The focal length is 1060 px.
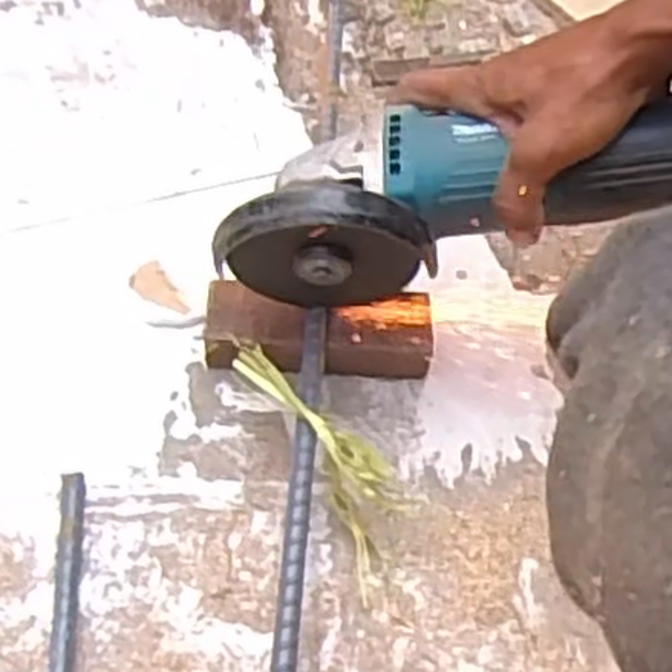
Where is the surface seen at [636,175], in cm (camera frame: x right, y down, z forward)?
(14.4, -7.7, 50.5)

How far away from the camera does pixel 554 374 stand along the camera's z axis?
62.4cm

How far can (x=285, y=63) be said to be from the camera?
0.763 metres

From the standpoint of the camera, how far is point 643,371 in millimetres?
188

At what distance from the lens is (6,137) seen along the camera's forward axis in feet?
2.306

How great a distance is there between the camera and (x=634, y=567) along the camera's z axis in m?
0.196

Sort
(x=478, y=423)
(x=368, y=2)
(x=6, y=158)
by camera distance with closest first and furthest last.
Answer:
1. (x=478, y=423)
2. (x=6, y=158)
3. (x=368, y=2)

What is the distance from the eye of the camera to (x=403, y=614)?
0.537m

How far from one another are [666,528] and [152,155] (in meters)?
0.565

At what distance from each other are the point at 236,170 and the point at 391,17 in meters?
0.190

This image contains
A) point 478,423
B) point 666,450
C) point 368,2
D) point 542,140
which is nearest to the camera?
point 666,450

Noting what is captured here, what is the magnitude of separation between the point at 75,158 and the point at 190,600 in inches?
12.36

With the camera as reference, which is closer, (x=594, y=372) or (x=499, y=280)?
(x=594, y=372)

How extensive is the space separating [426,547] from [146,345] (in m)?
0.199

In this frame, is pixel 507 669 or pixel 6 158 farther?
pixel 6 158

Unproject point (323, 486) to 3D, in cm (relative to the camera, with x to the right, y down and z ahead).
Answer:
(-0.7, 8.1, 57.3)

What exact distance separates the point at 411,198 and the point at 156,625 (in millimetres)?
245

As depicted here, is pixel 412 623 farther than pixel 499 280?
No

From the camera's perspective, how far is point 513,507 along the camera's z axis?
0.573 meters

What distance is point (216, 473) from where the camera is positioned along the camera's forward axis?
1.882ft

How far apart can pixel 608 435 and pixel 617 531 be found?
1.9 cm

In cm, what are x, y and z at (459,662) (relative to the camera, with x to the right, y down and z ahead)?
(6.1, 16.1, 52.7)

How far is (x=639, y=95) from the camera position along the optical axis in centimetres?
48.5
